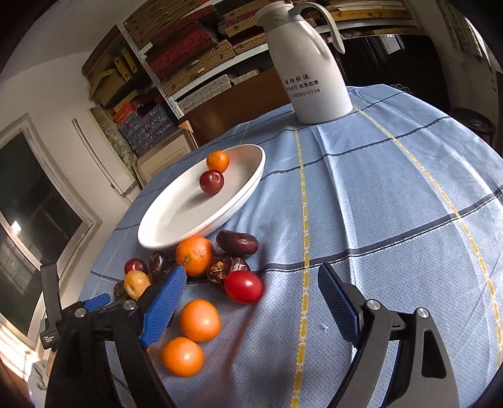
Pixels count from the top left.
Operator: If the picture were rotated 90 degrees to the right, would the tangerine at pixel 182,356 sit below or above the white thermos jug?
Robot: Above.
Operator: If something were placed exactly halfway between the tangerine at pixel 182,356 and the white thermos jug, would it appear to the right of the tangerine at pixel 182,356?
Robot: Yes.
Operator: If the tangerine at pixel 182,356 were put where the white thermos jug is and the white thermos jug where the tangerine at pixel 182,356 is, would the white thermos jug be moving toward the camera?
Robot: Yes.
